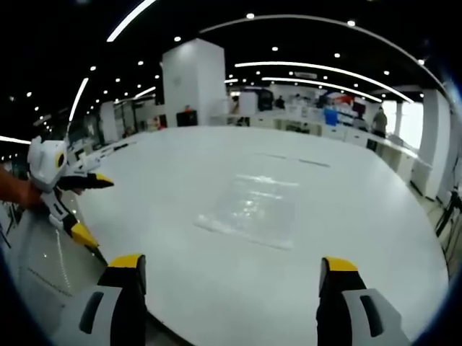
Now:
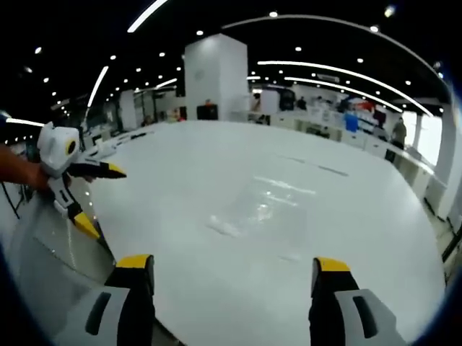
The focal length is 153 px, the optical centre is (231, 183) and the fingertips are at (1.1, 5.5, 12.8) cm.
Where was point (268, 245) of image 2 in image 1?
[258, 237]
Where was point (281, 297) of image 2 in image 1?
[278, 288]
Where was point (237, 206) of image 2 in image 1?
[223, 204]
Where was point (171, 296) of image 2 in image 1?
[165, 296]
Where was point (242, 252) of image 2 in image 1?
[232, 247]
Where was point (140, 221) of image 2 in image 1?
[130, 228]
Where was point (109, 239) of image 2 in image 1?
[101, 248]
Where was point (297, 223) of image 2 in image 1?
[283, 215]
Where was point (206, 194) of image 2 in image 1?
[192, 195]
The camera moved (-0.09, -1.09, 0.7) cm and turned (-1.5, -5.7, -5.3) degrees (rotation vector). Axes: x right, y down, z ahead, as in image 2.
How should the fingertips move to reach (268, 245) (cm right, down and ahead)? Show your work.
Same point in image 1: (258, 237)
Lens distortion: small
Corrected for the turn = (258, 237) rotated by (1.5, 5.7, 5.3) degrees = (269, 237)
Shift in y = 237 - 245 = -8 px, too small to triangulate
Estimated depth: about 21.9 cm
Right of the camera: about 5.7 cm
Down from the camera: about 9.6 cm
Offset = (right, down, depth) - fingertips = (5.7, 9.6, 21.9) - (1.1, 5.5, 12.8) = (4.6, 4.1, 9.1) cm
Is that point where the fingertips would close? no
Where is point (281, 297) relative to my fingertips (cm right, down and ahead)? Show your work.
Same point in image 1: (278, 288)
Lens distortion: too large to triangulate
Estimated depth: about 14.3 cm
Right of the camera: about 6.2 cm
Down from the camera: about 14.2 cm
Offset = (right, down, depth) - fingertips = (6.2, 14.2, 14.3) - (1.1, 5.5, 12.8) = (5.1, 8.7, 1.5) cm
Is that point where the fingertips would close? no
